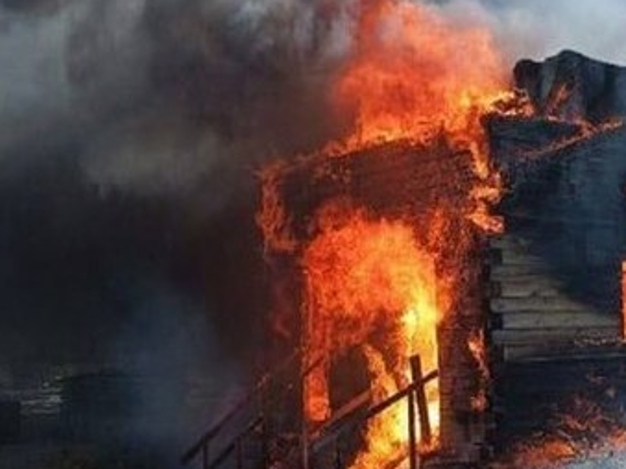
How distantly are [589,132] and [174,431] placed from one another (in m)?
10.1

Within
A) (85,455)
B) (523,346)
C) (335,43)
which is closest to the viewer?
(523,346)

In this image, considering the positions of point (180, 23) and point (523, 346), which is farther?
point (180, 23)

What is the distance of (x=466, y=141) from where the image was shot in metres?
11.9

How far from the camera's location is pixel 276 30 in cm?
1466

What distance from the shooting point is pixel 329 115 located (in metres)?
14.2

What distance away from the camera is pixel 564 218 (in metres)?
12.2

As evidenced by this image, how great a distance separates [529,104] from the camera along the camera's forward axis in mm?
12171

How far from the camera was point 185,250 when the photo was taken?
20.3 m

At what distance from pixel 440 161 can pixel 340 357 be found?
3.79 metres

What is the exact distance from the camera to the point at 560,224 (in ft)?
39.8

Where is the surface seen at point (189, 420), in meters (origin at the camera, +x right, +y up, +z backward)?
(-2.10, -3.20, -19.48)

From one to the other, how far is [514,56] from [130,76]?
5.88 metres

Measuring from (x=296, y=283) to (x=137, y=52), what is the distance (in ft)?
13.4

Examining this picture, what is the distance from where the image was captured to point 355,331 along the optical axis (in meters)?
14.7

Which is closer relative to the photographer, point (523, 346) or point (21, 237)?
point (523, 346)

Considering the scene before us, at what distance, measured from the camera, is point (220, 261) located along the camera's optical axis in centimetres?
1971

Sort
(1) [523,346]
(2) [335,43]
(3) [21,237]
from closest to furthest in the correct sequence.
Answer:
(1) [523,346] → (2) [335,43] → (3) [21,237]

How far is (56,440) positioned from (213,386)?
3472 mm

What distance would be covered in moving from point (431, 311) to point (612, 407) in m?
2.40

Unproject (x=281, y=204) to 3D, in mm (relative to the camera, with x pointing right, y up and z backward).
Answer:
(-424, 428, -15328)

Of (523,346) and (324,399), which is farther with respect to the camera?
(324,399)

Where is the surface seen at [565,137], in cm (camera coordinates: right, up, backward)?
(288, 111, -1222)
